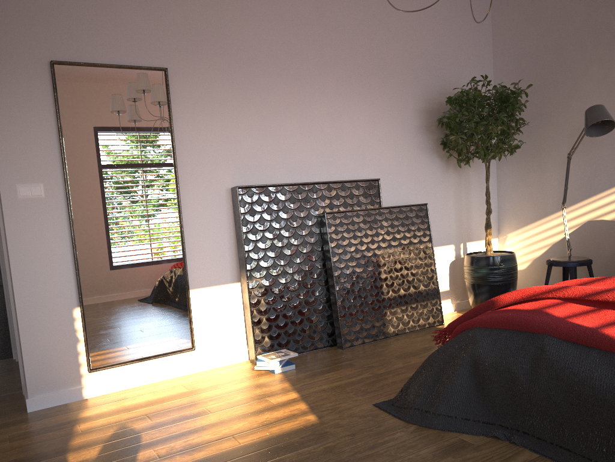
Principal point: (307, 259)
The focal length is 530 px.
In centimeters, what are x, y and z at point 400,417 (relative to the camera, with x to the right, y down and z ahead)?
(46, 78, 264)

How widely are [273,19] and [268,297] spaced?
1.98m

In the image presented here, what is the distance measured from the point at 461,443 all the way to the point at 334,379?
108 cm

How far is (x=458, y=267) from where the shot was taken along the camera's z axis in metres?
4.90

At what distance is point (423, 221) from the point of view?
173 inches

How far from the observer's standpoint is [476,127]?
427 cm

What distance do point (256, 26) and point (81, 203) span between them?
172 centimetres

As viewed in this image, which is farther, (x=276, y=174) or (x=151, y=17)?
(x=276, y=174)

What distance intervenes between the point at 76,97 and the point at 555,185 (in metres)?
3.80

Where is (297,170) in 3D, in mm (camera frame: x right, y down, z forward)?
(-74, -668, 3963)

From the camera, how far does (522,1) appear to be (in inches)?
182

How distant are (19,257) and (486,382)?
261cm

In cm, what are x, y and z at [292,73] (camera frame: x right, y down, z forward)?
(-11, -137, 389)

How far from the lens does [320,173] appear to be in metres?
4.07

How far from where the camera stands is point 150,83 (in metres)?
3.37

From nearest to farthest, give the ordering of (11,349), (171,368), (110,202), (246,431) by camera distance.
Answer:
(246,431)
(110,202)
(171,368)
(11,349)

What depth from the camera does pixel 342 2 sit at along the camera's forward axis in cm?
408

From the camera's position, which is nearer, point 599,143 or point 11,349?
point 599,143

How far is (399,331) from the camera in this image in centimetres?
420

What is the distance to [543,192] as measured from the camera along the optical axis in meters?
4.69

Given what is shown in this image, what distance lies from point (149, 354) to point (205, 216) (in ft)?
3.21

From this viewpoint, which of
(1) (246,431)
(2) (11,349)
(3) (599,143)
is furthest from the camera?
(2) (11,349)
